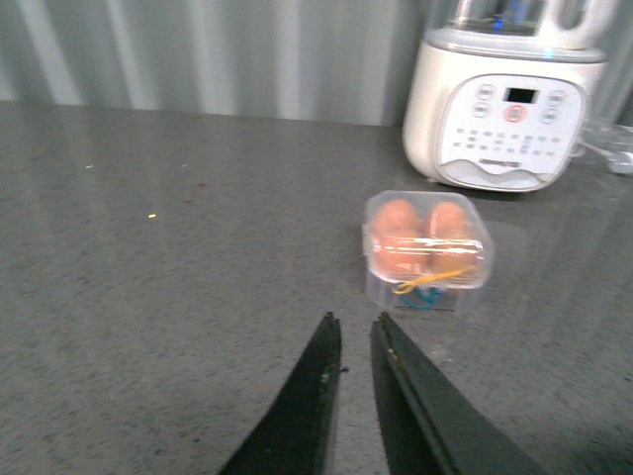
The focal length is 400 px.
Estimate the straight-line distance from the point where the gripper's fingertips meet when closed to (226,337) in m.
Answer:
0.218

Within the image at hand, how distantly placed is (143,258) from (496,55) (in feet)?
1.369

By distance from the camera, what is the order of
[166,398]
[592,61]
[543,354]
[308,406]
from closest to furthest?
[308,406], [166,398], [543,354], [592,61]

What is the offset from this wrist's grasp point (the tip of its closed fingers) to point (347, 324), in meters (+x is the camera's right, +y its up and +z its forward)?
(0.017, -0.043, 0.215)

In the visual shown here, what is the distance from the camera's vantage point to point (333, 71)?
687mm

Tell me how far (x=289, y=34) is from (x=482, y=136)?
39.1 centimetres

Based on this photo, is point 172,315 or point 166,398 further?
point 172,315

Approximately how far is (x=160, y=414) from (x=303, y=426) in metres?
0.222

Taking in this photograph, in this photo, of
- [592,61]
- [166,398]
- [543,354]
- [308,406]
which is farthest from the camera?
[592,61]

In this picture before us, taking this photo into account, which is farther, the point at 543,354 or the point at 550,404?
the point at 543,354

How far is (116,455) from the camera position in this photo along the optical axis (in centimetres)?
22.5

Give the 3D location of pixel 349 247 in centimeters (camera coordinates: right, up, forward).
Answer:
(3.4, -0.4, 40.4)

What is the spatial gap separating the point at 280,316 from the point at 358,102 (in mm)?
510

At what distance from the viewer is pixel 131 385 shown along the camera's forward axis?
0.262m

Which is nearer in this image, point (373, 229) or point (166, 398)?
point (166, 398)

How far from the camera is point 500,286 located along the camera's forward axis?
1.200ft

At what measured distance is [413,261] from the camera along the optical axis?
1.014ft

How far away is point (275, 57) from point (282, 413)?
0.715 meters

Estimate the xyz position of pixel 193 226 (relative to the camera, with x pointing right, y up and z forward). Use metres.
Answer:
(-0.133, 0.019, 0.427)

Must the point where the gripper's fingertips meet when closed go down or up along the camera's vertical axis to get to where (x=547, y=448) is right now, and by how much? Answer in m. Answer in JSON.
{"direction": "down", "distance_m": 0.104}

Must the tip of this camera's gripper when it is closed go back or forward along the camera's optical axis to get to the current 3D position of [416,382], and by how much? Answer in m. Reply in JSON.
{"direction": "back", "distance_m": 0.029}

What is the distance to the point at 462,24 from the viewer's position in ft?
1.546

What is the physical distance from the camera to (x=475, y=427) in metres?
0.063

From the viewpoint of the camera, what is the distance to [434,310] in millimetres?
335

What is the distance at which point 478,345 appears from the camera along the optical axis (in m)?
0.304

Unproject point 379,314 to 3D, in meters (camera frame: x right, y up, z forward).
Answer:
(0.053, -0.059, 0.328)

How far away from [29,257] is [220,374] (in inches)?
9.47
